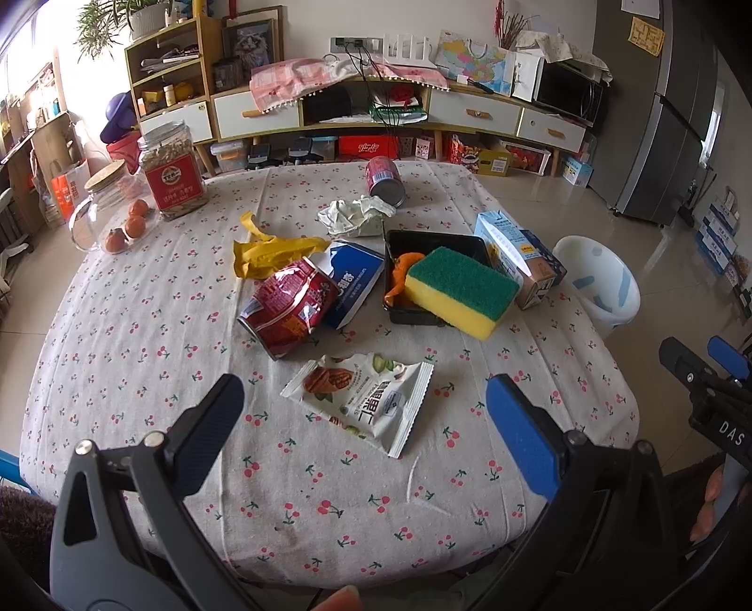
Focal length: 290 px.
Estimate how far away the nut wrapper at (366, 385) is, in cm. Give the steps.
Real span ≈ 8.9 cm
Endpoints: (320, 359), (417, 414)
Apparent span = √((417 - 320)² + (414 - 359)²) = 112 px
Depth = focal length × real span / apparent span = 290 × 8.9 / 112 = 23.0 cm
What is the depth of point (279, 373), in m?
0.24
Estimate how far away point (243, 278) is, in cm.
30.3
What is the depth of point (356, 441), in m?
0.20
